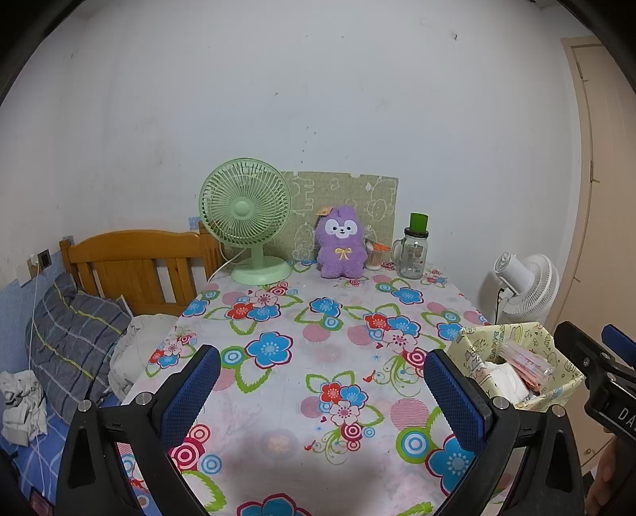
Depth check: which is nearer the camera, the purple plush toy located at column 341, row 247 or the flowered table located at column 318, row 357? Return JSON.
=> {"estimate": "flowered table"}
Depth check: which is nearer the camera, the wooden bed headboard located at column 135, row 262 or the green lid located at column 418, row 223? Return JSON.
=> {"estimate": "green lid"}
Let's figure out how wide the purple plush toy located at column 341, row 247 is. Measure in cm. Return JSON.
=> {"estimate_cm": 12.2}
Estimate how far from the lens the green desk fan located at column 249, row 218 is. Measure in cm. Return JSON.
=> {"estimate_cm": 51.4}
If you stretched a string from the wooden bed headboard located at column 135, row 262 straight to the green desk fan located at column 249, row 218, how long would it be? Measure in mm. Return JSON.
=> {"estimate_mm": 601}
